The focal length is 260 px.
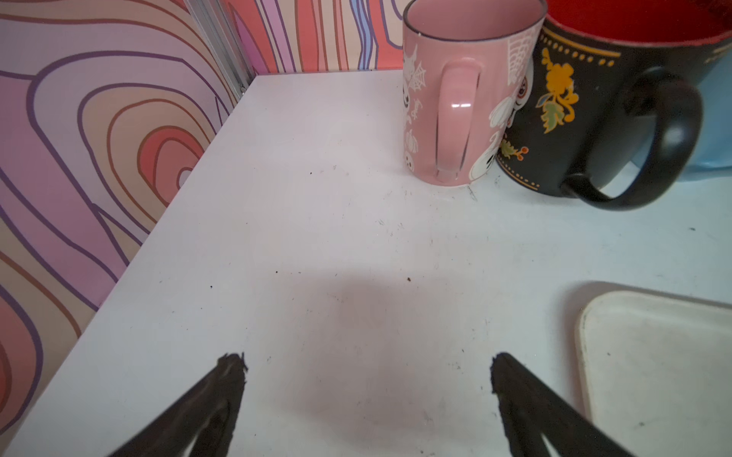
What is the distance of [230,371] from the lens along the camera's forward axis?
87 millimetres

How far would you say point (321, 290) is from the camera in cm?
20.1

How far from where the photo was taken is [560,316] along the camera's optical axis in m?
0.170

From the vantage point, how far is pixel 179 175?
1.160 ft

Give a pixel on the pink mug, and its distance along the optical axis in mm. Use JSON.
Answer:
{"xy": [456, 99], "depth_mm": 133}

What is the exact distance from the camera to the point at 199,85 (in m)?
0.374

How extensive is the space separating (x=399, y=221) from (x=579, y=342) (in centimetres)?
14.1

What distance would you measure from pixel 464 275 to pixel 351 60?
361 millimetres

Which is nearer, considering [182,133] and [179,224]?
[179,224]

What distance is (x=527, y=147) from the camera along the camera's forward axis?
0.670ft

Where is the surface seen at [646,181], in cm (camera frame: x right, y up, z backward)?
(14.4, 2.1, -13.2)

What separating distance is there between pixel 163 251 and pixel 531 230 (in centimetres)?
32.6

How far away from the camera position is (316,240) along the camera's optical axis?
22.6 centimetres

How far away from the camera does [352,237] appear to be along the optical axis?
223 mm

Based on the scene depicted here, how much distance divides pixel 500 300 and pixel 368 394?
0.108 m

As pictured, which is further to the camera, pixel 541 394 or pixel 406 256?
pixel 406 256

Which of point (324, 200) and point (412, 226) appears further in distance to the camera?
point (324, 200)

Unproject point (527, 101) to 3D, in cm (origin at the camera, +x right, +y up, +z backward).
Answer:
(11.7, 8.5, -18.8)
